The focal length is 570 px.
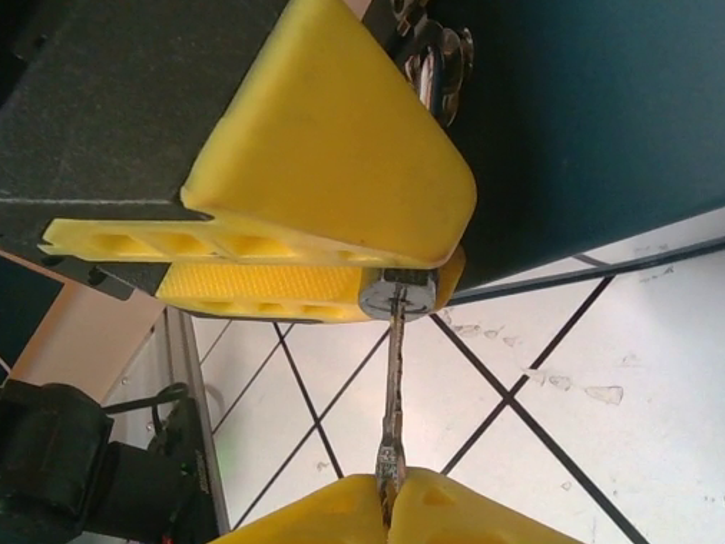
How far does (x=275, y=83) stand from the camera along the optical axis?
0.070 meters

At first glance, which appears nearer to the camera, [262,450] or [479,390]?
[479,390]

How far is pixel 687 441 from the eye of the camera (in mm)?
184

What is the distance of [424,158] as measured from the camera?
0.078 meters

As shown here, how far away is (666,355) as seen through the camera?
0.203 metres

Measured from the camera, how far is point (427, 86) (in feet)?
0.341

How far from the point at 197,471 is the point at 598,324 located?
319 millimetres

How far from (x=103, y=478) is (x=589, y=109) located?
39.3 centimetres

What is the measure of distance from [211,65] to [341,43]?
17mm

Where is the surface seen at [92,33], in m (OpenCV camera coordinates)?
(-0.036, -0.032, 0.077)

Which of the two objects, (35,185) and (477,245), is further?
(477,245)

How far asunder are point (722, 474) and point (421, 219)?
0.513ft

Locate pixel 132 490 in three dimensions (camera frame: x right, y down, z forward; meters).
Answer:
(-0.158, 0.150, 0.382)

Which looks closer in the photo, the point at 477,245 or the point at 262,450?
the point at 477,245

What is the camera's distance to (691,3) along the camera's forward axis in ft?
0.219

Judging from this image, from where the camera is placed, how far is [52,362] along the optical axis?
26.56 inches

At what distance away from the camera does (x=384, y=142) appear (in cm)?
7.5

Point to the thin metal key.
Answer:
[393, 375]
